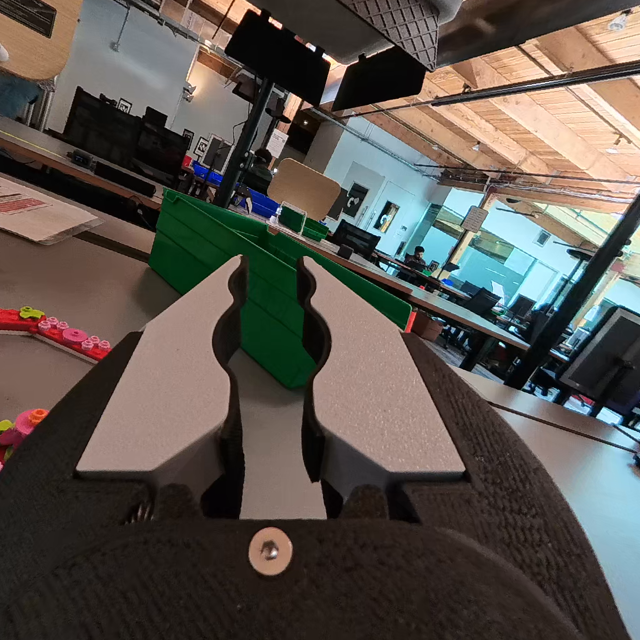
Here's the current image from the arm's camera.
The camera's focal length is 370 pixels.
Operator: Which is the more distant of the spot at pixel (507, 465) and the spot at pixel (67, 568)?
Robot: The spot at pixel (507, 465) is further.
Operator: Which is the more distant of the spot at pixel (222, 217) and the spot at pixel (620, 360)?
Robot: The spot at pixel (620, 360) is further.
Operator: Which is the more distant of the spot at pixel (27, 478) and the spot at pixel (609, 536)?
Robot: The spot at pixel (609, 536) is further.
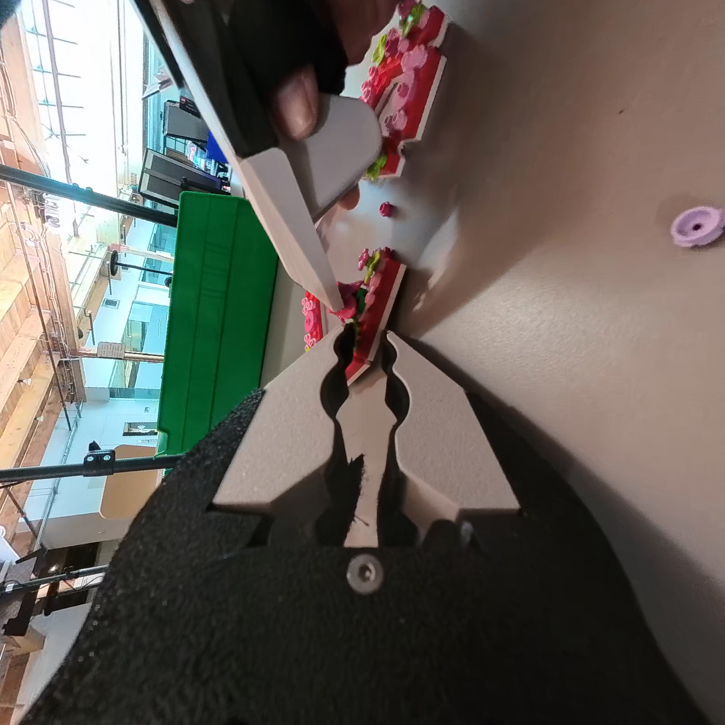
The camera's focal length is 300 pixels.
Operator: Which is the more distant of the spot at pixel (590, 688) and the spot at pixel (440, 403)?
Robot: The spot at pixel (440, 403) is further.
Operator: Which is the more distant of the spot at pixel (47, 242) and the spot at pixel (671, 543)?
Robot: The spot at pixel (47, 242) is further.
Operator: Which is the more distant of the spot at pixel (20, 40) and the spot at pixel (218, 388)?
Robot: The spot at pixel (20, 40) is further.
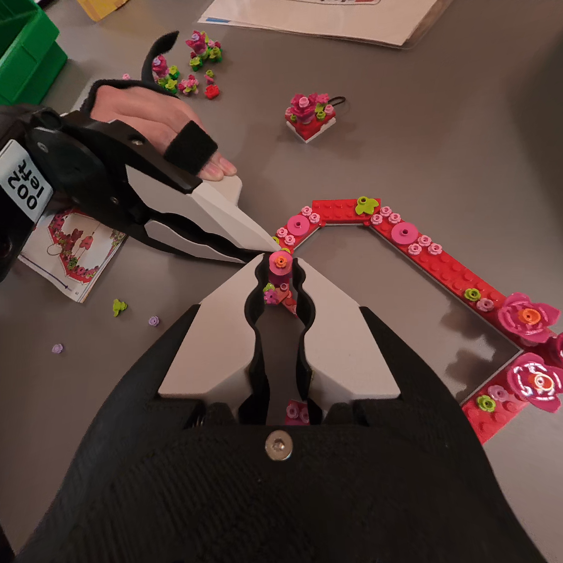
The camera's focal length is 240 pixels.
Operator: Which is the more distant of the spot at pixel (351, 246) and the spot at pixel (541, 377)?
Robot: The spot at pixel (351, 246) is further.
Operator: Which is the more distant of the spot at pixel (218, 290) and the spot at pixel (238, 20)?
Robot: The spot at pixel (238, 20) is further.
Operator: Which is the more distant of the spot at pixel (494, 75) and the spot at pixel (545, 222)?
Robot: The spot at pixel (494, 75) is further.
